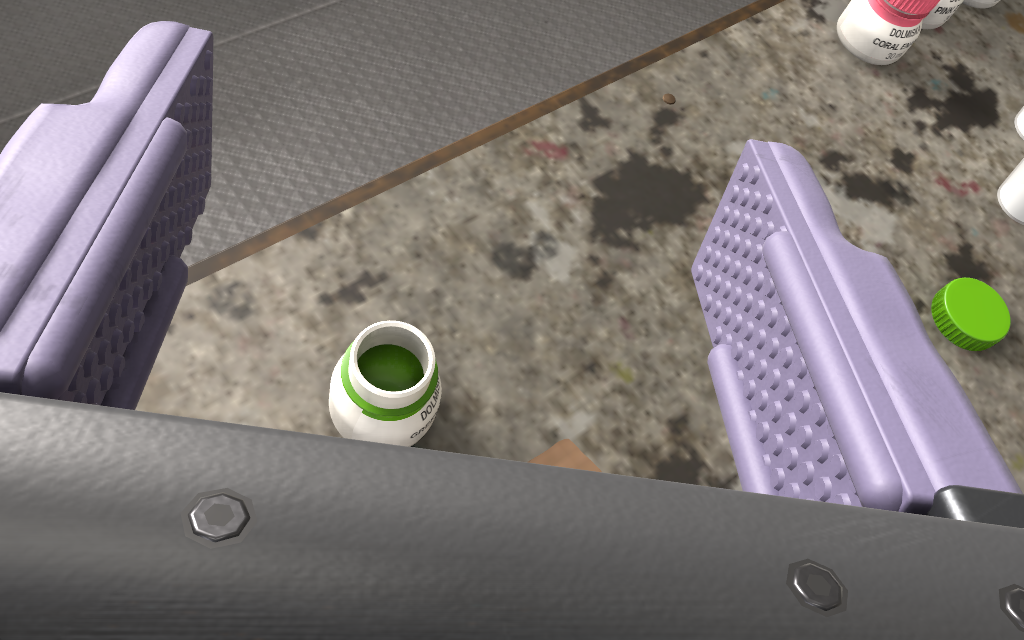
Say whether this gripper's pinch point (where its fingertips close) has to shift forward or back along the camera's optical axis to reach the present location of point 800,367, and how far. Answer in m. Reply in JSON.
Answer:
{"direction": "back", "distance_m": 0.033}

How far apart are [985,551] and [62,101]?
1.54m

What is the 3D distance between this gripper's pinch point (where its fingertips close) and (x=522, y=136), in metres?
0.34

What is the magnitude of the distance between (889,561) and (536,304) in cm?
36.8

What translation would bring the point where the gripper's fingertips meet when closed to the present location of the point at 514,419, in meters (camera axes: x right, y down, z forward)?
(0.007, 0.071, 0.257)

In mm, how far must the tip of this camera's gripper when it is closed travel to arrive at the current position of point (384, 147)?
1362

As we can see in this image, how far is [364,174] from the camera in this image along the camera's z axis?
144.2 cm

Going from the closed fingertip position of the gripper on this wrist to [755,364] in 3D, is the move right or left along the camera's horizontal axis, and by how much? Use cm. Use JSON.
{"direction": "right", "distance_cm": 4.1}

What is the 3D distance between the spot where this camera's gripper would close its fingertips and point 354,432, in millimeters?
237

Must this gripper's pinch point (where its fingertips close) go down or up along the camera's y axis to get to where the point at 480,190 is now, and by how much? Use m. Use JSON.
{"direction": "up", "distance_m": 0.039}

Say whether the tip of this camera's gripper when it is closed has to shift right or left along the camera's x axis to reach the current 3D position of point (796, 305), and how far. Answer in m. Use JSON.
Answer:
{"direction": "right", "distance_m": 0.043}

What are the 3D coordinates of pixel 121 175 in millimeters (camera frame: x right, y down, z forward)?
(-44, -16, 103)

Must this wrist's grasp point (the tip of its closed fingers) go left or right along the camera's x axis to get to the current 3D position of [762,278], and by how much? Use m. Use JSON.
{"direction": "right", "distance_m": 0.043}

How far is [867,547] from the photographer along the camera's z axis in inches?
2.81

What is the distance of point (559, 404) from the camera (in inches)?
16.38

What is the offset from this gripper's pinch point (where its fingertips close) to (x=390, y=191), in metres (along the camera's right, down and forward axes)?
(-0.054, -0.037, 0.299)

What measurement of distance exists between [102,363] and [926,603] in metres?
0.09

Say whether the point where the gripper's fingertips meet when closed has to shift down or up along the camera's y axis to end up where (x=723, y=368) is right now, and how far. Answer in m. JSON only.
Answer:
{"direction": "down", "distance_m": 0.034}

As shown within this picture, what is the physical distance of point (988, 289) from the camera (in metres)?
0.49

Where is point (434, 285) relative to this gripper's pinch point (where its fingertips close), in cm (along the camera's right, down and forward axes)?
(-3.1, 1.0, 27.9)
